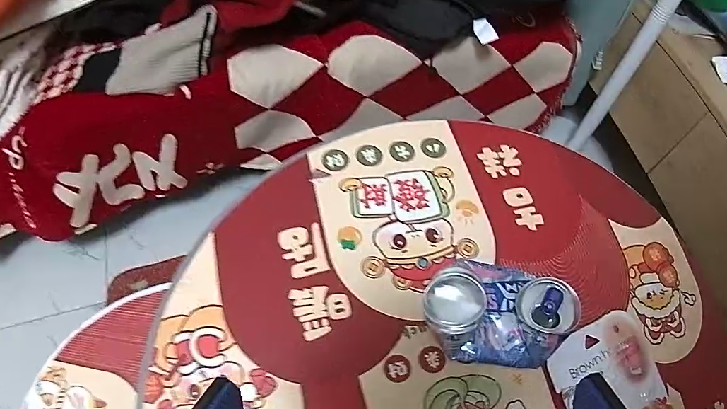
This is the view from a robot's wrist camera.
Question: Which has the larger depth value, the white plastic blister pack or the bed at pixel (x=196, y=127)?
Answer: the bed

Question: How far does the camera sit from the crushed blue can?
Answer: around 34.3 cm

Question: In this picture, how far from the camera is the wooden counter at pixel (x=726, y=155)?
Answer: around 60.4 cm

